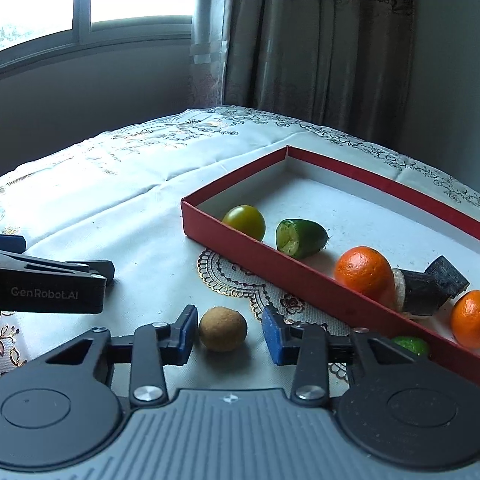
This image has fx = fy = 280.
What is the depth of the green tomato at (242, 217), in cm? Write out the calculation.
Real size ≈ 3.0 cm
Edge pixels: (228, 210), (265, 228)
Size in pixels = √((265 - 228)² + (228 - 210)²) = 41 px
Depth = focal length · real size / size in pixels = 280 · 3.0 / 41 = 20.5 cm
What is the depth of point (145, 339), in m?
0.09
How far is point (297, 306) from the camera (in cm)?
17.9
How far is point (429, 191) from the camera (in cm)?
33.5
